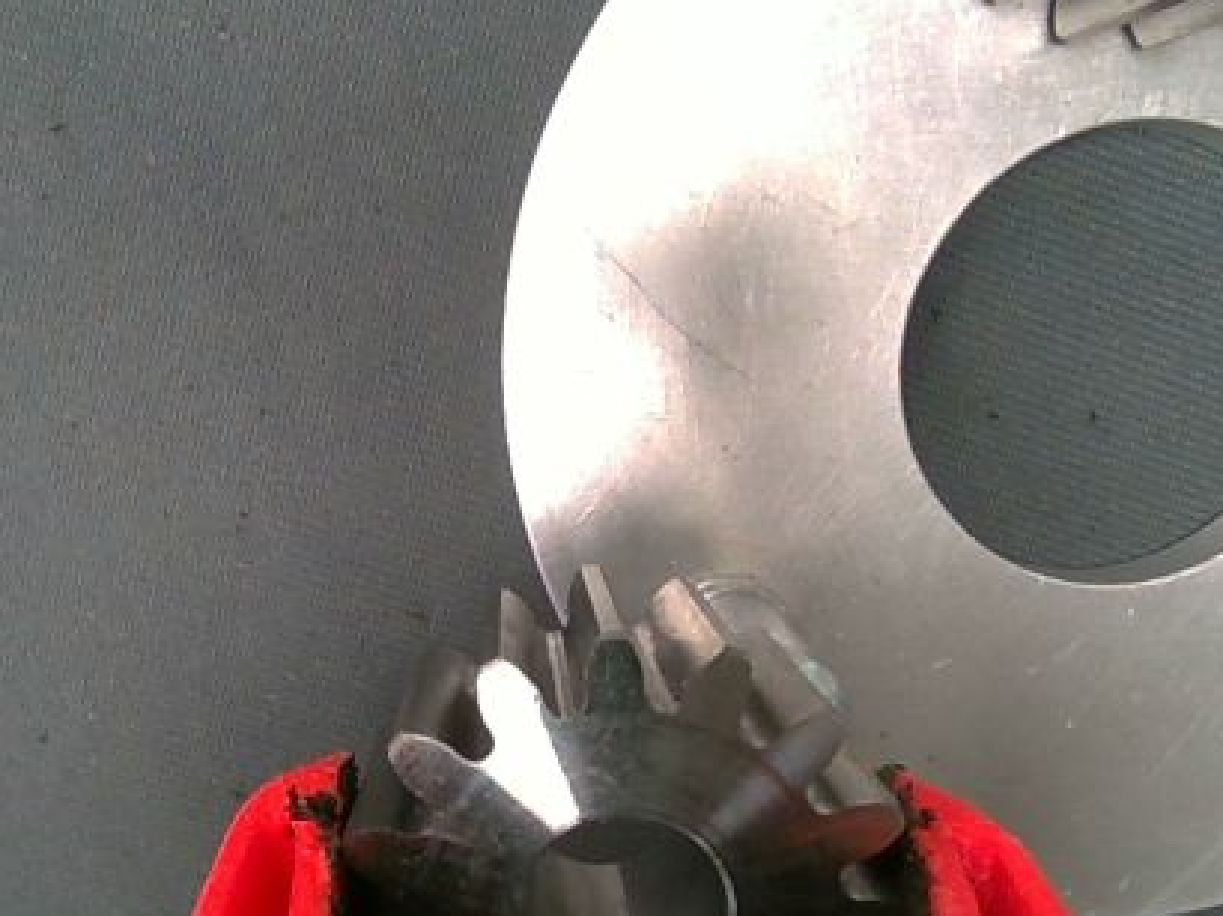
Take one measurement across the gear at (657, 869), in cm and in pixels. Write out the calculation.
Real span ~ 3.8 cm
Edges: (349, 861), (868, 876)
Apparent span = sqrt((868 - 349)**2 + (876 - 861)**2) = 519 px
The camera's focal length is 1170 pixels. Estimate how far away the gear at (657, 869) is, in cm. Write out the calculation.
Depth = focal length * real span / apparent span = 1170 * 3.8 / 519 = 8.6 cm
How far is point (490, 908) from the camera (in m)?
0.083
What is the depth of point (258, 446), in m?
0.140
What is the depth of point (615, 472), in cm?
13.7
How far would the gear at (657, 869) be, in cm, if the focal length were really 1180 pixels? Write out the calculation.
Depth = focal length * real span / apparent span = 1180 * 3.8 / 519 = 8.6 cm
